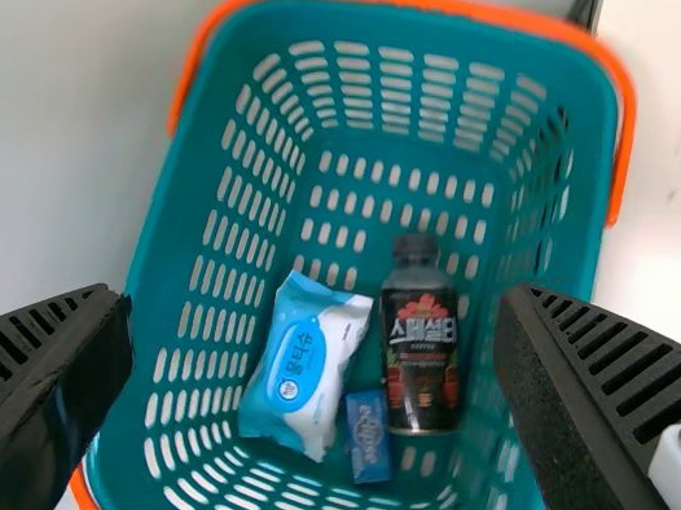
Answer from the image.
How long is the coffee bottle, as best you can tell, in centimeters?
around 16.3 centimetres
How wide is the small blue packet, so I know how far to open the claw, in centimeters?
I'd say 3.6 centimetres.
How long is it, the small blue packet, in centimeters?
It's about 7.7 centimetres long.
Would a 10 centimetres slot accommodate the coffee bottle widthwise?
yes
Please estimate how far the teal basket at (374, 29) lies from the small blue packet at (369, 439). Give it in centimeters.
Estimated: 33.1 centimetres.
